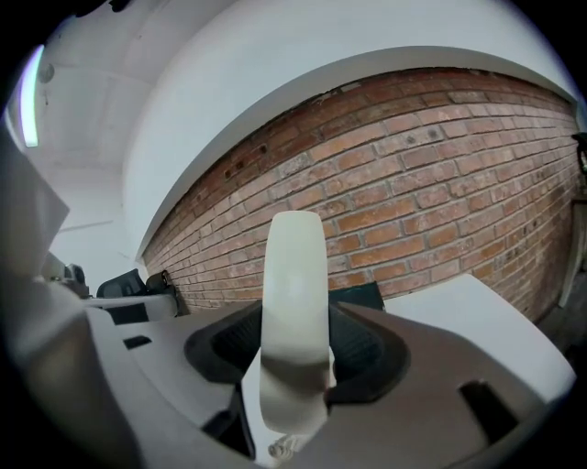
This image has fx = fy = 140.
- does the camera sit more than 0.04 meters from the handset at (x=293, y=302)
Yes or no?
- Yes.
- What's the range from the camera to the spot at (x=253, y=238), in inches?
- 21.2 inches.
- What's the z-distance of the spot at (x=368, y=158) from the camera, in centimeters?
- 34.9 centimeters.
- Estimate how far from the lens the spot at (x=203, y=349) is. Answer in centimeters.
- 3.7 centimeters.
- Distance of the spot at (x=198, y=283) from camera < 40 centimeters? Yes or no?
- No.
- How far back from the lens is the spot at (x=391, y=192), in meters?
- 0.344 meters.
